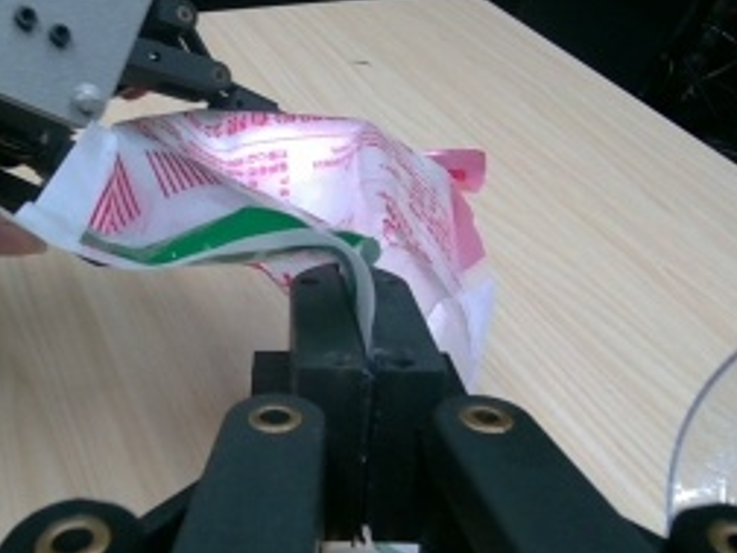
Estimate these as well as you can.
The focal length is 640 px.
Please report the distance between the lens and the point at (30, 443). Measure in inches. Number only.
9.3
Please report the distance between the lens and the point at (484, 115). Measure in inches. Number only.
19.7
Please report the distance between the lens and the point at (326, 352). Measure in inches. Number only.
3.3
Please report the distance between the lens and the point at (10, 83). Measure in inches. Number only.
4.5
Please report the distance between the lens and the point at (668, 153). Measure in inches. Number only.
20.5
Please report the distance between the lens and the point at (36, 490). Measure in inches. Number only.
8.8
